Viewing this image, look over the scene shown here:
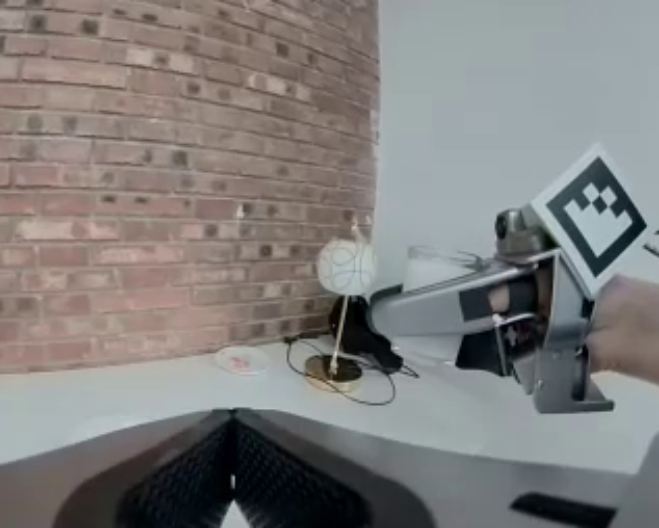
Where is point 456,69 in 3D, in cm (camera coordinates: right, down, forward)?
(42.6, -59.0, 91.8)

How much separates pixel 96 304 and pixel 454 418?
2.826 ft

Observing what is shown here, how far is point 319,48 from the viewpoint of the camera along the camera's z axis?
883mm

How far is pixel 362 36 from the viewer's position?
1003 millimetres

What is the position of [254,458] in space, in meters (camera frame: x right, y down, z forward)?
(-0.021, 0.063, 0.090)

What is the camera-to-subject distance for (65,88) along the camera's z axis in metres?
0.449

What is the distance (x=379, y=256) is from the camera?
1.160m

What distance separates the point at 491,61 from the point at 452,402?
3.077 ft

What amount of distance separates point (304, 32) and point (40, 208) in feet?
2.899

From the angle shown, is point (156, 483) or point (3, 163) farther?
point (3, 163)

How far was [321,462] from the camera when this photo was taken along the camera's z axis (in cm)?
7.5

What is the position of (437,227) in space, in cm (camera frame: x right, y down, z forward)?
(34.0, -11.1, 101.5)

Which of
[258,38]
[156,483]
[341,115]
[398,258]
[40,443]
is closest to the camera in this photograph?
[156,483]

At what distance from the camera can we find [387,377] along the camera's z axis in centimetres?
85.4

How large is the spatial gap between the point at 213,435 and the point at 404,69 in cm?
122.5

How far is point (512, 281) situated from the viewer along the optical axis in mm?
199

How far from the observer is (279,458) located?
81 mm

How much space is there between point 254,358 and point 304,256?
0.342 m

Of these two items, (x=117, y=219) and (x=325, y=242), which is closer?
(x=117, y=219)

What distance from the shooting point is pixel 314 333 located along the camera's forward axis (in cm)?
106.5

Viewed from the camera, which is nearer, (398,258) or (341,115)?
(341,115)

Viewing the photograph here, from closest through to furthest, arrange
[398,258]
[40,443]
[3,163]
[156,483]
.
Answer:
1. [156,483]
2. [40,443]
3. [3,163]
4. [398,258]

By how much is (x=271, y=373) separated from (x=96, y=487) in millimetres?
766
